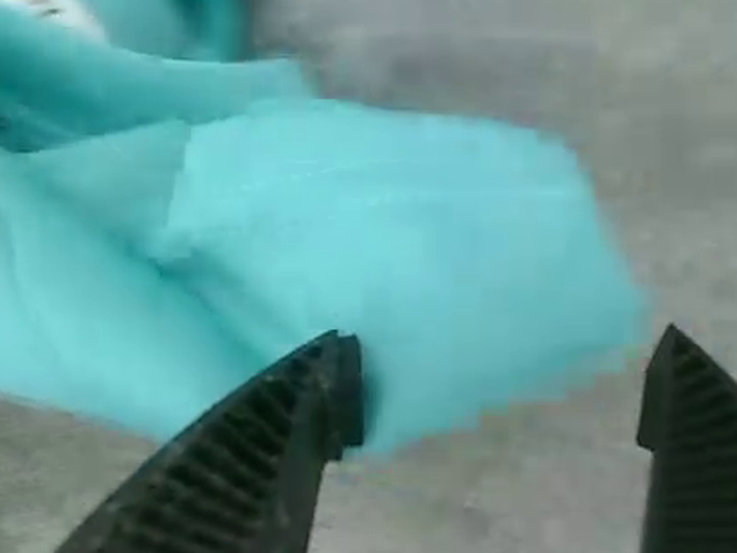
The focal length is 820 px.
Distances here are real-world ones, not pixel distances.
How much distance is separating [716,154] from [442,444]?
0.10 metres

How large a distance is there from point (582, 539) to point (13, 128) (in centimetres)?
18.5

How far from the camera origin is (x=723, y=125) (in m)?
0.19

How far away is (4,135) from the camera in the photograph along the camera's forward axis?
17.2cm

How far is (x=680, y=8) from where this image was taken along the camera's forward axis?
175 millimetres

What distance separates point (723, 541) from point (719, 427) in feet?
0.07

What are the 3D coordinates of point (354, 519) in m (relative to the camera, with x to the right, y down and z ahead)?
(-0.004, 0.067, 0.230)

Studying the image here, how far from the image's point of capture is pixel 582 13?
17.4 cm

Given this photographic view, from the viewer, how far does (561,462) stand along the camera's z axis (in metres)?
0.23

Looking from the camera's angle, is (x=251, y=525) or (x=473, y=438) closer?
(x=251, y=525)

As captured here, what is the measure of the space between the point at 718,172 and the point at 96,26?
0.471 ft

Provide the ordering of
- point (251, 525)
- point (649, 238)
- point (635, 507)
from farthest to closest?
point (635, 507) → point (649, 238) → point (251, 525)

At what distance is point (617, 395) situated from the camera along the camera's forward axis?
0.717ft

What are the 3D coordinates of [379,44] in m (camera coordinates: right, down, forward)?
(0.002, -0.050, 0.175)

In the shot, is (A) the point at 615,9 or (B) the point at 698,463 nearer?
(B) the point at 698,463

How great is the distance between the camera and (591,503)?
23.4cm

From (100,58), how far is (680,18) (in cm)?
12.3

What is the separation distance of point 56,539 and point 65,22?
137 mm

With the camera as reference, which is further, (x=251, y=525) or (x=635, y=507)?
(x=635, y=507)

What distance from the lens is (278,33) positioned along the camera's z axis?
0.565 feet

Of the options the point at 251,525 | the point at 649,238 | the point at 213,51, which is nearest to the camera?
the point at 251,525

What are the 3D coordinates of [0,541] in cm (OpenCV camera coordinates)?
(-9.6, 6.9, 22.4)

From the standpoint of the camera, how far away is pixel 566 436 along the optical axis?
22.3 cm
